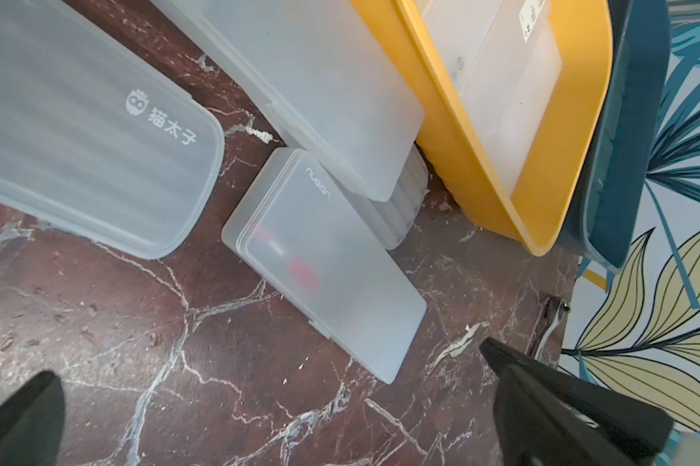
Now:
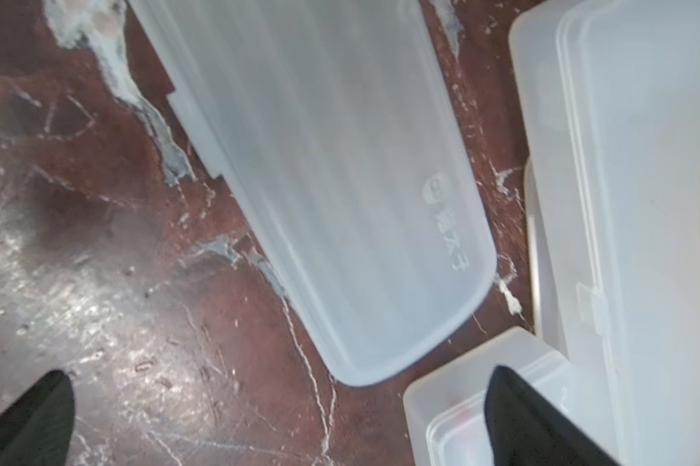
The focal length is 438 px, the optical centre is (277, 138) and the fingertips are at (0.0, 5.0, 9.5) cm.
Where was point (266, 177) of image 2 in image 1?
[2, 168]
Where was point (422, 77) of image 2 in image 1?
[84, 31]
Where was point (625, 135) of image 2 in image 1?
[227, 1]
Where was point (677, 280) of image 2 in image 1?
[325, 66]
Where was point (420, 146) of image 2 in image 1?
[116, 78]
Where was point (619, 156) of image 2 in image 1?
[232, 16]
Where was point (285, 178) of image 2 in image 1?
[21, 158]
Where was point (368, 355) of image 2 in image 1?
[167, 230]
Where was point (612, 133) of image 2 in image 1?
[217, 5]
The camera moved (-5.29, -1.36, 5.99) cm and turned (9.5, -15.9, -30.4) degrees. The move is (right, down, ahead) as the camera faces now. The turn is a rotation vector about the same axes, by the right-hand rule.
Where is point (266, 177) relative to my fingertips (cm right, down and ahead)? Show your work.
Match in image 1: (2, 168)
Lens distortion: small
Corrected for the turn = (2, 168) rotated by (-9.5, 15.9, 30.4) degrees = (147, 133)
Disparity in x = 147 − 266 = -119 px
Pixels from centre = 147 − 277 = -130 px
Depth = (focal length × move right − pixels from centre × move ahead) / disparity = (438 × (-5.29) − (-130) × 5.99) / (-119) = (-2317.02 − (-778.7)) / (-119) = -1538.32 / (-119) = 12.9 cm
Right of the camera = (x − centre x) × depth / focal length = (266 − 277) × 12.9 / 438 = -0.3 cm
Down from the camera = (y − centre y) × depth / focal length = (177 − 138) × 12.9 / 438 = 1.1 cm
Offset = (right, down, depth) − fingertips = (-0.3, 1.1, 12.9) − (0.0, 5.0, 9.5) = (-0.3, -3.9, 3.4) cm
Between the fingers? no
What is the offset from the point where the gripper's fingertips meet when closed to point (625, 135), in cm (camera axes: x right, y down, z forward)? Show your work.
Match in image 1: (227, 1)
Lens distortion: small
Corrected for the turn = (227, 1) rotated by (-9.5, 15.9, 30.4) degrees = (401, 97)
Disparity in x = 401 − 625 = -224 px
Pixels from centre = 401 − 277 = 124 px
Depth = (focal length × move right − pixels from centre × move ahead) / disparity = (438 × (-5.29) − 124 × 5.99) / (-224) = (-2317.02 − 742.76) / (-224) = -3059.78 / (-224) = 13.7 cm
Right of the camera = (x − centre x) × depth / focal length = (625 − 277) × 13.7 / 438 = 10.9 cm
Down from the camera = (y − centre y) × depth / focal length = (135 − 138) × 13.7 / 438 = -0.1 cm
Offset = (right, down, depth) − fingertips = (10.9, -0.1, 13.7) − (0.0, 5.0, 9.5) = (10.9, -5.1, 4.2) cm
Between the fingers? no
